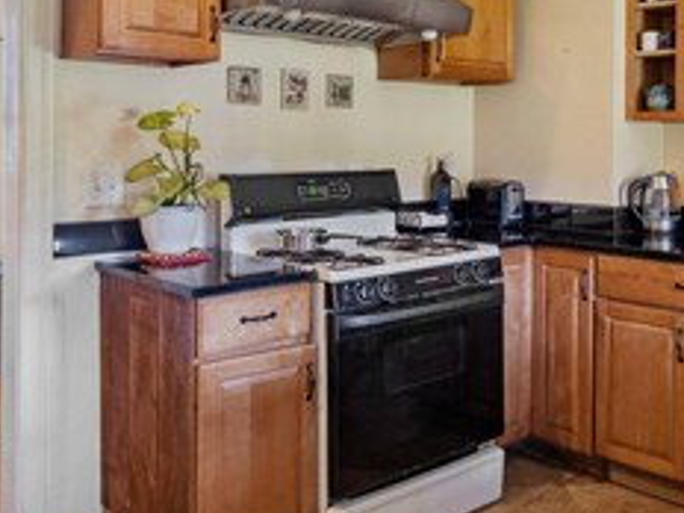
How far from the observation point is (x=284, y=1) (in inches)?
101

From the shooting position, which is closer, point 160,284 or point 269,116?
point 160,284

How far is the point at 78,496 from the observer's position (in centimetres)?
291

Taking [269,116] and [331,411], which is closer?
[331,411]

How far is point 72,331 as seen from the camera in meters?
2.81

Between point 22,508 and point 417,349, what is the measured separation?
1.27 m

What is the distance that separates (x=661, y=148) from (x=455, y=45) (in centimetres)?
101

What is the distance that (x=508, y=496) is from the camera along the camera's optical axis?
10.0 feet

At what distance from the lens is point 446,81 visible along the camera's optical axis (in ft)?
11.4

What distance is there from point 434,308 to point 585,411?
81 cm

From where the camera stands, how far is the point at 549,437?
3.25 metres

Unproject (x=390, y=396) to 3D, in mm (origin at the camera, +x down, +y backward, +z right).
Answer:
(422, -2675, 170)

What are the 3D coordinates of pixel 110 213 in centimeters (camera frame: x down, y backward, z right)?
(-16, -284, -73)

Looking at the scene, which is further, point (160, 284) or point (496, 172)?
point (496, 172)

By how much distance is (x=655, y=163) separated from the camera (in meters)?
3.39

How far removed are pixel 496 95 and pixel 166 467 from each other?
2.08 m

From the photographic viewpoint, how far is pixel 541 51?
135 inches

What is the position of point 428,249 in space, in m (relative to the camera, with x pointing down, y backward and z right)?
(-0.04, -2.91, 0.32)

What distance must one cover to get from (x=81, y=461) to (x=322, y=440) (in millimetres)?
826

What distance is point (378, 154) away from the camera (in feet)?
11.5

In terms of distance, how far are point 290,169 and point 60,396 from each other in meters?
1.09
